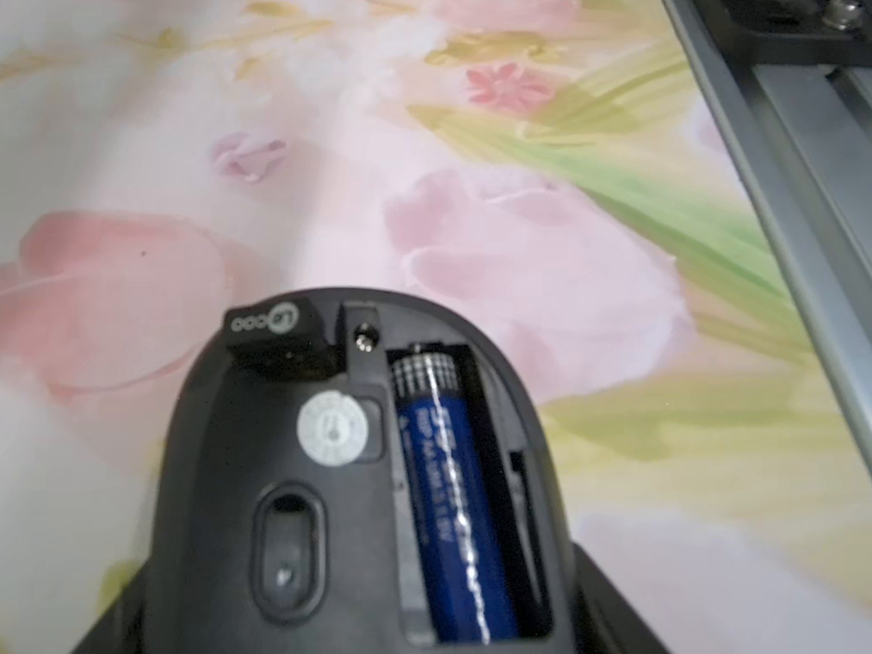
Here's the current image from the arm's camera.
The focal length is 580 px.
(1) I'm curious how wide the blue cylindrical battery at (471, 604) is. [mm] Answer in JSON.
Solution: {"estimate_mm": 10}
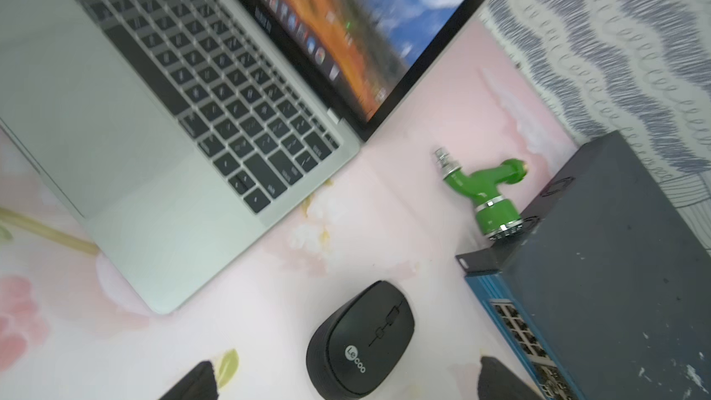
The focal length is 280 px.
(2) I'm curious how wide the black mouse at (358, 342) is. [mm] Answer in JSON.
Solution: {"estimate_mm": 61}
